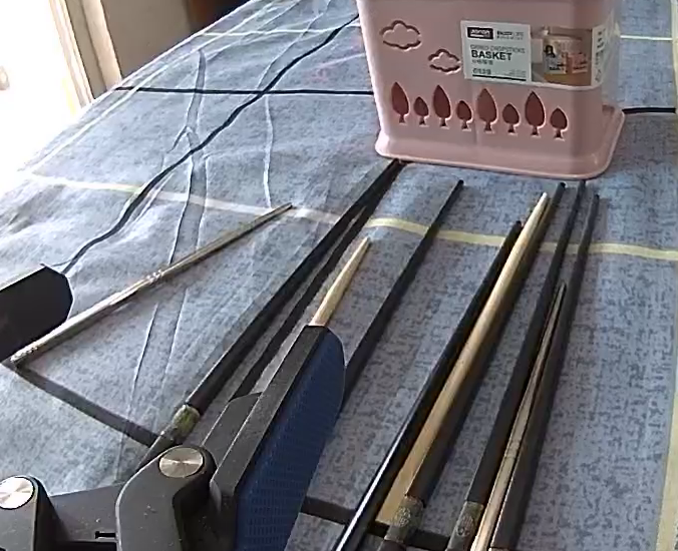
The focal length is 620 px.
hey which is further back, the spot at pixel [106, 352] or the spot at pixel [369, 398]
The spot at pixel [106, 352].
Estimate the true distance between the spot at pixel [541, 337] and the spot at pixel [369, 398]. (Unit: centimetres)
7.3 centimeters.
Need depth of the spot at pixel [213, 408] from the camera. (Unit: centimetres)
25.2 centimeters.
